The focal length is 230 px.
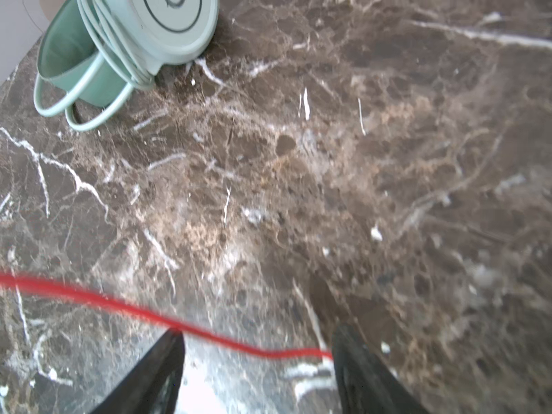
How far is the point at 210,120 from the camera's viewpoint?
20.3 cm

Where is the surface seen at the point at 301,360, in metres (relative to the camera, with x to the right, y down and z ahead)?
(0.014, 0.083, 0.136)

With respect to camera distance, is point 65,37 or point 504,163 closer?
point 504,163

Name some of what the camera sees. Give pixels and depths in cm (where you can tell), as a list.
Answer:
- mint-green headphones (158, 29): 18.2 cm
- red cable (107, 301)

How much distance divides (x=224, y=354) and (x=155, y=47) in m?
0.23

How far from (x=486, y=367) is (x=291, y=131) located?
0.16m

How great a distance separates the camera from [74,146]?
246 millimetres

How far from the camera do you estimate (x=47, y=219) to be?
0.739 ft

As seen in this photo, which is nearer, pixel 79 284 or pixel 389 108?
pixel 389 108

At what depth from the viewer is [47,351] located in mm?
182

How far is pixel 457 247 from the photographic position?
0.437ft

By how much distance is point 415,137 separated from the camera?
15.4 cm

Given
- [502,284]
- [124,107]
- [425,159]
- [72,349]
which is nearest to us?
[502,284]

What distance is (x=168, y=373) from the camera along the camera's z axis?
0.258 ft

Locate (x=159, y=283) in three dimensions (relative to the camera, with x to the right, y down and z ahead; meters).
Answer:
(-0.090, 0.055, 0.172)

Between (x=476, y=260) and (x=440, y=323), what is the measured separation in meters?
0.04

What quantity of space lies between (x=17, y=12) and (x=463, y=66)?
635 millimetres

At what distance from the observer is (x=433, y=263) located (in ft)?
0.44
